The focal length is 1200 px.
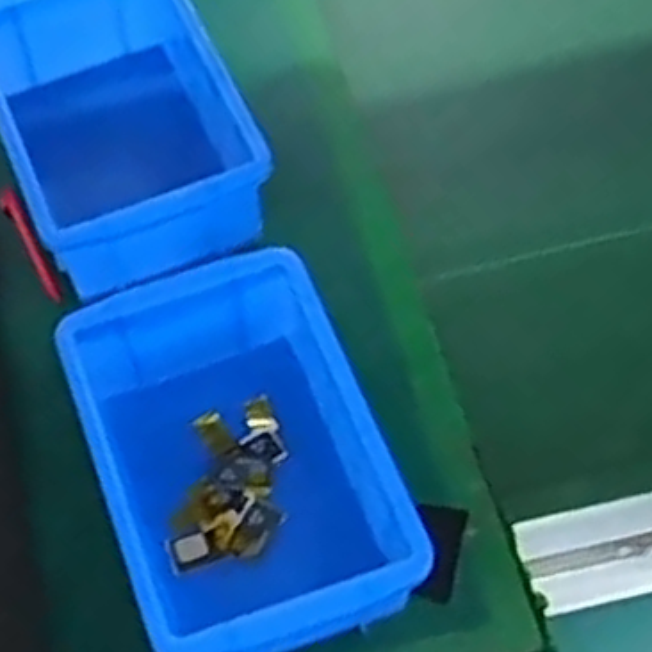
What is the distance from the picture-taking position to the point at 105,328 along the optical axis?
462 millimetres

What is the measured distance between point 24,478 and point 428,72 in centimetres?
66.6

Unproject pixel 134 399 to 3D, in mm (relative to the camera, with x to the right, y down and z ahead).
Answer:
(-79, 31, 491)

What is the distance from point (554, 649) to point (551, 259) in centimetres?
17.4

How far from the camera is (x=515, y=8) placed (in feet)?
3.119

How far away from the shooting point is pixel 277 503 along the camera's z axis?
17.88 inches

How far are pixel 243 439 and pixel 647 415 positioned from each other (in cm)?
16.5

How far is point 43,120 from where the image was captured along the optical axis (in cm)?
58.0

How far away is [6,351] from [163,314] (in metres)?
0.086

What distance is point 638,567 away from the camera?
0.456 meters

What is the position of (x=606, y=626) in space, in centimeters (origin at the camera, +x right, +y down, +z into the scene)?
(10.4, 11.1, 44.2)

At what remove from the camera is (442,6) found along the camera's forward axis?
0.988 m

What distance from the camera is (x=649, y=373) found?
50.3 centimetres

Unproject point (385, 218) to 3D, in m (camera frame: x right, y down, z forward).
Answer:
(0.026, -0.047, 0.541)

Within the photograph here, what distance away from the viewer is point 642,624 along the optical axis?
44.4 cm

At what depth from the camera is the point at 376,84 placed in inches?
41.44
